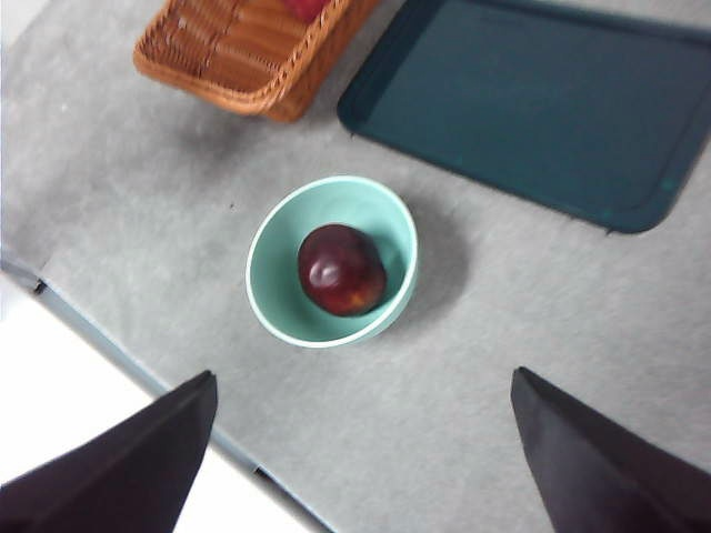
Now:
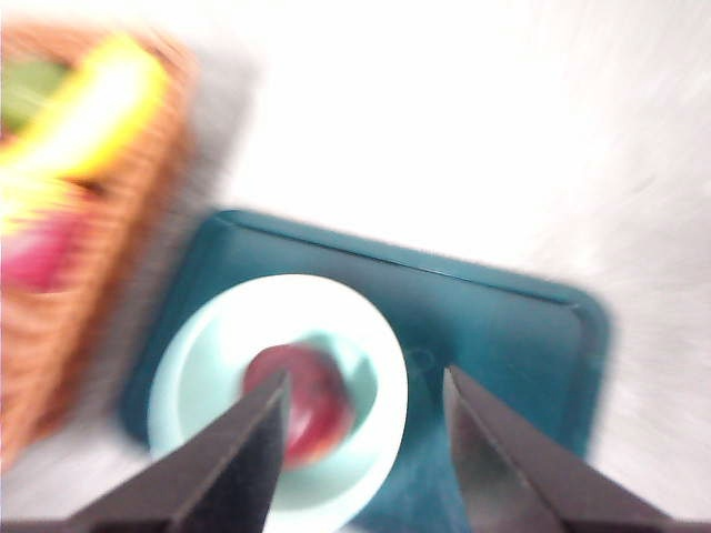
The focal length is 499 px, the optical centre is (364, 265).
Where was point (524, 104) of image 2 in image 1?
out of view
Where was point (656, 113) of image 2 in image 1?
out of view
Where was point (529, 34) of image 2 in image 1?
out of view
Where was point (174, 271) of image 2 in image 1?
[388, 24]
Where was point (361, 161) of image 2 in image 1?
out of view
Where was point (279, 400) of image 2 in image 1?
on the gripper
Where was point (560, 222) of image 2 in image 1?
out of view
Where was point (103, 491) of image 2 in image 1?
[318, 158]
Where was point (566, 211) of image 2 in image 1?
out of view
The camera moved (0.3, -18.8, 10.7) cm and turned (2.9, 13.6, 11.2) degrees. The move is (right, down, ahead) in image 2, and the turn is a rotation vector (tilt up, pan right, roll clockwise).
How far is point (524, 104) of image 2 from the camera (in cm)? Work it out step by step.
In image 1: out of view, so can't triangulate
Depth by eye ≈ 33.9 cm
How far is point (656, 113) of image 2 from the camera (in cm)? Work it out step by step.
In image 1: out of view, so can't triangulate
Depth by eye ≈ 31.9 cm
